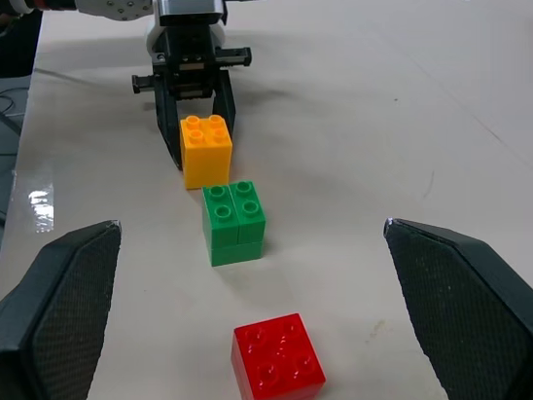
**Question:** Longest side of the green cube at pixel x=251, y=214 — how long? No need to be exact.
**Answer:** 4cm.

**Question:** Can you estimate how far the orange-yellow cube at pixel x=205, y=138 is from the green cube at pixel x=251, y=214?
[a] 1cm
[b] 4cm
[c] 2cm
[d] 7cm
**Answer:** d

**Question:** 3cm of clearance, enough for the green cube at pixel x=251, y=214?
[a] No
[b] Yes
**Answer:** b

